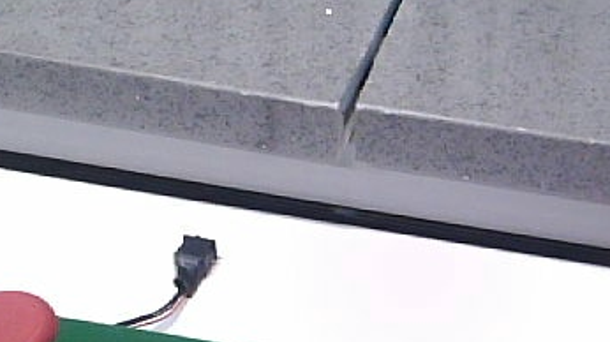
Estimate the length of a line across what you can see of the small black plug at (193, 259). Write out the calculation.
Real span ≈ 3.5 cm
Endpoints: (178, 288), (205, 239)
Span in pixels = √((205 − 178)² + (288 − 239)²) = 56 px
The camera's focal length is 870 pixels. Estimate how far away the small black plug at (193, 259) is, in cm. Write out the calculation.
Distance from the camera = focal length × real span ÷ span in pixels = 870 × 3.5 ÷ 56 = 54.4 cm
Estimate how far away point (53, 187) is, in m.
0.572
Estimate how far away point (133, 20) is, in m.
0.546
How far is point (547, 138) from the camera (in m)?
0.480
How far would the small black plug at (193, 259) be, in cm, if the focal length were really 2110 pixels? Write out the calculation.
Distance from the camera = focal length × real span ÷ span in pixels = 2110 × 3.5 ÷ 56 = 131.9 cm
